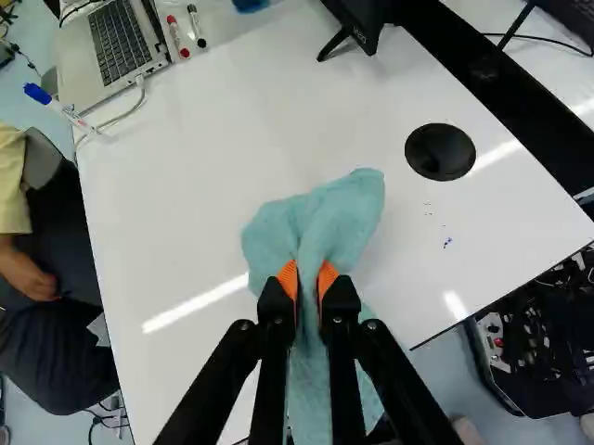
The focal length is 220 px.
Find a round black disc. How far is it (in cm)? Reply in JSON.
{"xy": [442, 151], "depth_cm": 29.2}
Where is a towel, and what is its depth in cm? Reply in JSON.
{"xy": [321, 227], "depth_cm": 17.8}
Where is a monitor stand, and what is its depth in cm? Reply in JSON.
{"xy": [361, 23], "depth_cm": 28.3}
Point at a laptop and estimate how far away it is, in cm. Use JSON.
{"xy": [115, 45], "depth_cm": 41.9}
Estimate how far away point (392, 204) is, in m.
0.281
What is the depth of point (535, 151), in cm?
29.3
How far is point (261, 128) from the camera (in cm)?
33.7
